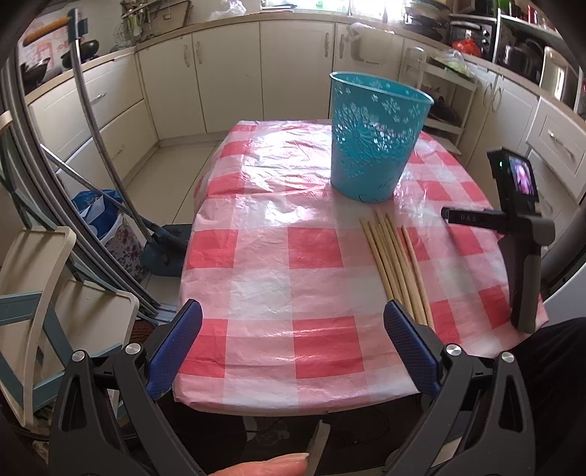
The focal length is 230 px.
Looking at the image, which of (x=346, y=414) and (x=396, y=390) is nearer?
(x=396, y=390)

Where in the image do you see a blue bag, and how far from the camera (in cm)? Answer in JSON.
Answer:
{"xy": [103, 219], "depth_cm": 47.7}

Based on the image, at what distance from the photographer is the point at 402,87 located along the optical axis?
0.24m

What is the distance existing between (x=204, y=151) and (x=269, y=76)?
0.58 metres

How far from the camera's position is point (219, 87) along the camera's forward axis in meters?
1.01

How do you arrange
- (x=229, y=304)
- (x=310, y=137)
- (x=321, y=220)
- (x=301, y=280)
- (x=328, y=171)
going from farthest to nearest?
1. (x=310, y=137)
2. (x=328, y=171)
3. (x=321, y=220)
4. (x=301, y=280)
5. (x=229, y=304)

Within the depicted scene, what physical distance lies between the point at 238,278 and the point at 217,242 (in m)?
0.06

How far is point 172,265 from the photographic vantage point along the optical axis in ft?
2.13

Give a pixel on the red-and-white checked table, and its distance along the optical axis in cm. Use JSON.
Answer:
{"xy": [278, 256], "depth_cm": 23.8}

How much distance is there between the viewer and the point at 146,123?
1069 mm

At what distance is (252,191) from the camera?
304 millimetres

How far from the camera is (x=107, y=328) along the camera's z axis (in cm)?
24.7

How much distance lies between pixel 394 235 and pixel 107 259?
0.58 metres

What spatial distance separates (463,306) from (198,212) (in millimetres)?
350

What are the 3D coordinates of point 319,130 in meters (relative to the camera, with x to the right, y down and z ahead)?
(0.059, -0.230, 0.442)

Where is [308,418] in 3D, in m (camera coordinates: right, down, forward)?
(0.042, 0.447, 0.426)

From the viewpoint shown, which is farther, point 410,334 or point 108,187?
point 108,187

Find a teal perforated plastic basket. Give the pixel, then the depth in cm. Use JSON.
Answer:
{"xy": [374, 139], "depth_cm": 22.2}

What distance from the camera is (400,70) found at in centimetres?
85.6

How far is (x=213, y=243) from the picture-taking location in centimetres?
24.6
